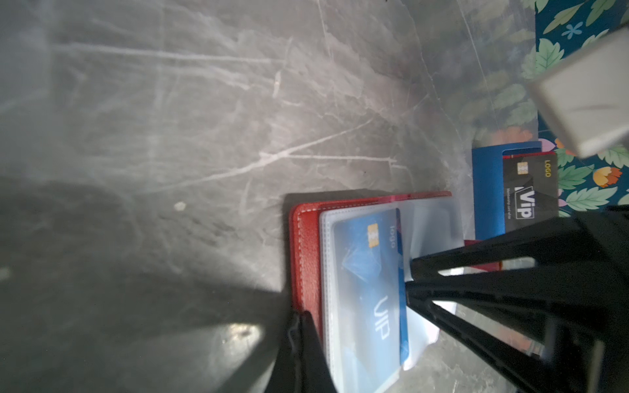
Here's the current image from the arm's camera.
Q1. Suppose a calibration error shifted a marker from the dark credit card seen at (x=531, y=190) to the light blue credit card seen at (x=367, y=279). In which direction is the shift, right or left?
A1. left

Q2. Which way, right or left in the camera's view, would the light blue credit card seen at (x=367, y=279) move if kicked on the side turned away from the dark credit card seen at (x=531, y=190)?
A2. right

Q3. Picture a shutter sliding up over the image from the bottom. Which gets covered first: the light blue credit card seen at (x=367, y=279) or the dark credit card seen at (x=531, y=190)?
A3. the light blue credit card

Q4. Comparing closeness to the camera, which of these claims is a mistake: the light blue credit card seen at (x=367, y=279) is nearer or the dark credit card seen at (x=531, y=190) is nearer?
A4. the dark credit card is nearer

